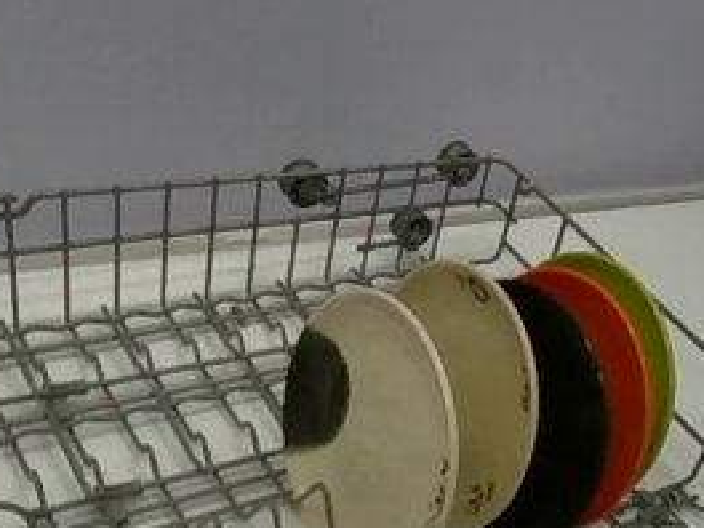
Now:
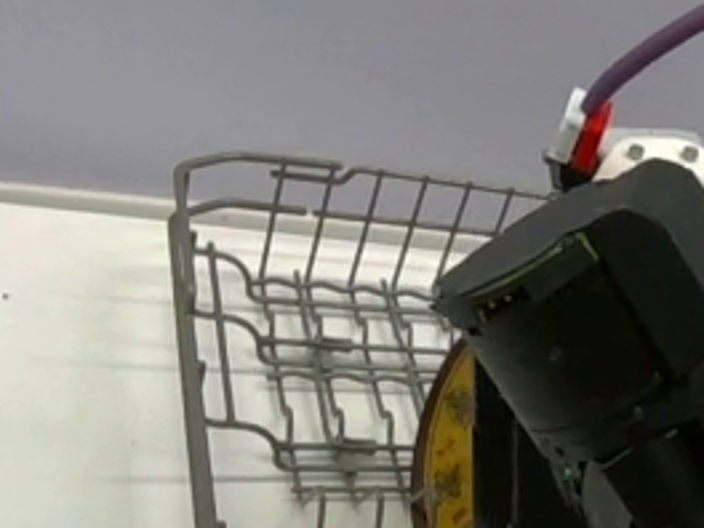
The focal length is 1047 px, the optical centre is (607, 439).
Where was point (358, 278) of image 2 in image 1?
[74, 311]
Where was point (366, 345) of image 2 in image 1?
[103, 381]
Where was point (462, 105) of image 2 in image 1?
[136, 100]
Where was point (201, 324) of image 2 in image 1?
out of view
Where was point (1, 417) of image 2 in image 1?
out of view
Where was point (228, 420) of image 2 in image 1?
out of view
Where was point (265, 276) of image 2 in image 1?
out of view
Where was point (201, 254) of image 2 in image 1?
out of view
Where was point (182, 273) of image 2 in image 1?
out of view
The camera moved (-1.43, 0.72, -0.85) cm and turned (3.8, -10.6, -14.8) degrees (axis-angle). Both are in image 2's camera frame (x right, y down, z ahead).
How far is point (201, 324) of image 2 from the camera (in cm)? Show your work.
Match in image 1: out of view, so can't triangulate
Depth by eye ~ 61.8 cm
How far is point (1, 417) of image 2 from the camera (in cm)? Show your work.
Match in image 1: out of view, so can't triangulate
Depth by eye ~ 52.5 cm
